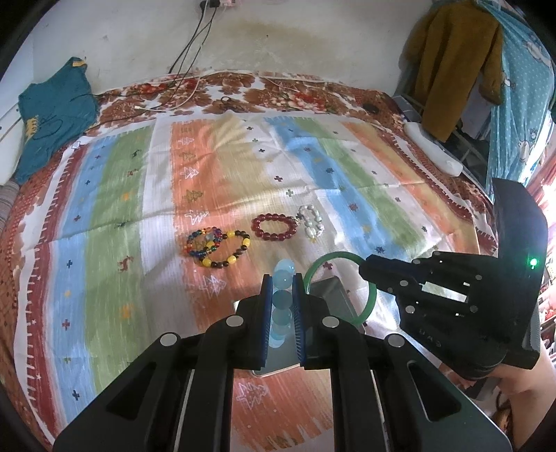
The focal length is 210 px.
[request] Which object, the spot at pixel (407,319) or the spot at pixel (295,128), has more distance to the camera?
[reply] The spot at pixel (295,128).
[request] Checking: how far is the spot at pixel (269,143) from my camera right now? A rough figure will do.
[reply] 56 centimeters.
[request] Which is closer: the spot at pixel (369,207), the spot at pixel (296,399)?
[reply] The spot at pixel (296,399).
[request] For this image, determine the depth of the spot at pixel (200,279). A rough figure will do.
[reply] 29 centimeters.
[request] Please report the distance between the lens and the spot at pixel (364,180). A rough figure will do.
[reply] 55 centimeters.
